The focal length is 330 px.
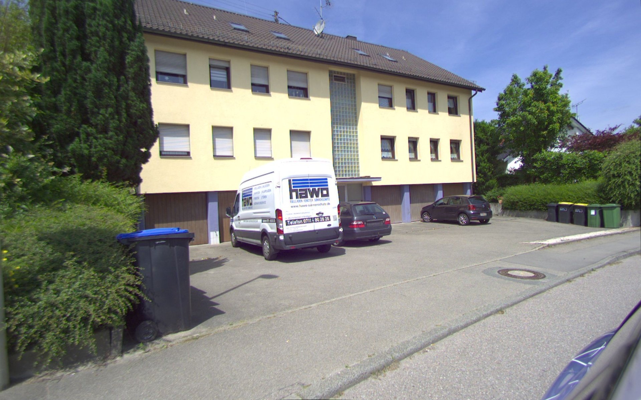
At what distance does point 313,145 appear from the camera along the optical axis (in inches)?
625

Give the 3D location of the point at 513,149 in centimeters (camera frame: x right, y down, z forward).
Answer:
(1263, -288, 2118)

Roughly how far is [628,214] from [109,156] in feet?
66.1

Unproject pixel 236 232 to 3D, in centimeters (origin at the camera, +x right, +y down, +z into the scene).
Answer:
(-289, 128, 1207)

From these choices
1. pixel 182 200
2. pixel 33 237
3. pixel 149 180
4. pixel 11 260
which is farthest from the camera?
pixel 182 200

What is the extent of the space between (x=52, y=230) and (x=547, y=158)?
75.0 feet

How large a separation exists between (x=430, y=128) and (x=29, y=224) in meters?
19.3

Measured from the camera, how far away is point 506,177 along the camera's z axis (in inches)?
906

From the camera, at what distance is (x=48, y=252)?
3.00m

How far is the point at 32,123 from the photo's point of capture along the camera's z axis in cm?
581

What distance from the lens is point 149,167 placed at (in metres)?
12.5

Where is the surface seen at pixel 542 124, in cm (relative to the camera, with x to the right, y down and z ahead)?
(1317, -401, 1929)

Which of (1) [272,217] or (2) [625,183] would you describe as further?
(2) [625,183]

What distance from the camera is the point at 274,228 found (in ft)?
28.8

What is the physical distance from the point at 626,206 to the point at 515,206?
195 inches

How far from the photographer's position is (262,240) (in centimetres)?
975

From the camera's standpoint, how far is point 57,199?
4.55m

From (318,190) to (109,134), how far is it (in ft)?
16.3

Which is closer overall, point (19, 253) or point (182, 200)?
point (19, 253)

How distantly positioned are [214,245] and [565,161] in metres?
18.9

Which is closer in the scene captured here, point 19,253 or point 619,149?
point 19,253

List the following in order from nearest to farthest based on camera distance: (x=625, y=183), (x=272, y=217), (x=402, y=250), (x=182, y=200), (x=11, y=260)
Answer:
1. (x=11, y=260)
2. (x=272, y=217)
3. (x=402, y=250)
4. (x=182, y=200)
5. (x=625, y=183)

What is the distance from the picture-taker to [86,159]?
5.69 m
